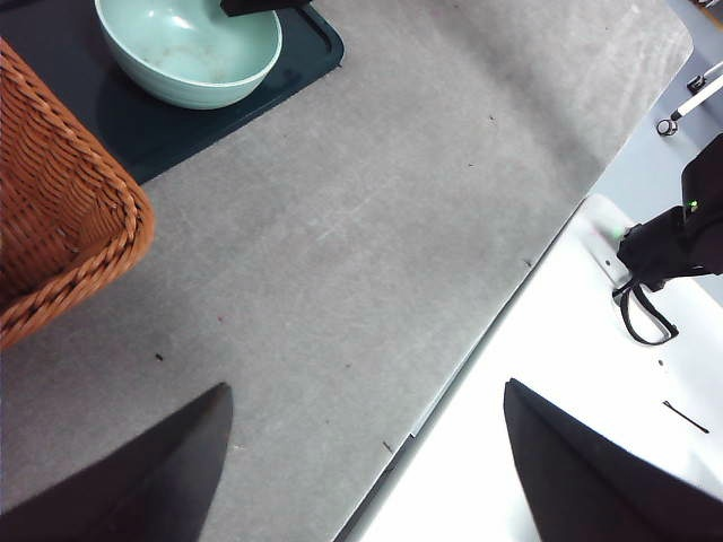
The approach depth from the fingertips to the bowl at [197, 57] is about 33.1 cm.
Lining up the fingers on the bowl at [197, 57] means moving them 13.6 cm to the left and 8.7 cm up.
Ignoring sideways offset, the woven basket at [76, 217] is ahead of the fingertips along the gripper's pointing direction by 18.5 cm.
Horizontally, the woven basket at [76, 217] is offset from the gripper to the left.
